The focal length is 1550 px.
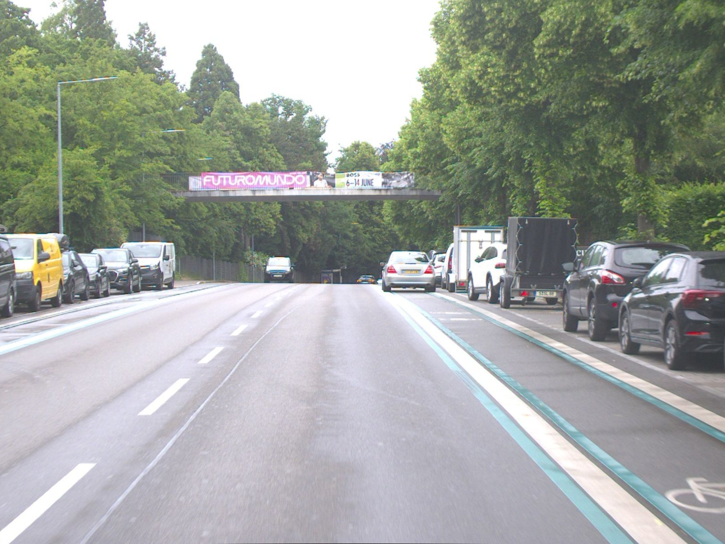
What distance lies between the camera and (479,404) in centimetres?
1490

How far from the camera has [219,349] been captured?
2171cm

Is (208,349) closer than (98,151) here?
Yes

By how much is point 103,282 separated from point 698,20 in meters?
26.5

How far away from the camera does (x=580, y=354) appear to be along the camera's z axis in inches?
822

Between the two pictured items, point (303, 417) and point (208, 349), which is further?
point (208, 349)

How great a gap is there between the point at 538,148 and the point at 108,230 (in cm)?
3011

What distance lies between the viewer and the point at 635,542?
26.2 feet

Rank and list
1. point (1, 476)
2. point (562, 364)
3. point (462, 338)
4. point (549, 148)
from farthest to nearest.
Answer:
point (549, 148)
point (462, 338)
point (562, 364)
point (1, 476)

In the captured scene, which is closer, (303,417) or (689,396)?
(303,417)

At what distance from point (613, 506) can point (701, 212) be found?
43.6 meters

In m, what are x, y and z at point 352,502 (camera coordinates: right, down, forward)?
(-0.06, 1.35, 9.15)

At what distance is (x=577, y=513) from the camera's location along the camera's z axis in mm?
8753

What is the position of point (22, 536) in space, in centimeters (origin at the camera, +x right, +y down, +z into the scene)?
(-176, 136, 802)

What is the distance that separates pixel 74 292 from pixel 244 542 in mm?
34514

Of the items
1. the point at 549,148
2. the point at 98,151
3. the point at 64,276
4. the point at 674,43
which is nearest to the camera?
the point at 674,43

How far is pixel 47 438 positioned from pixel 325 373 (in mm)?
5902

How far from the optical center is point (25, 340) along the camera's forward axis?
25.3 meters

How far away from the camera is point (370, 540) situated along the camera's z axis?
26.1 feet

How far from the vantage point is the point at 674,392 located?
1590 centimetres

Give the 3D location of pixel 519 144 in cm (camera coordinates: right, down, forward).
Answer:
(605, -490, 6010)

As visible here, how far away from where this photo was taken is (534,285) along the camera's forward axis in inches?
1428

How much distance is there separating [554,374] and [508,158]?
141 feet
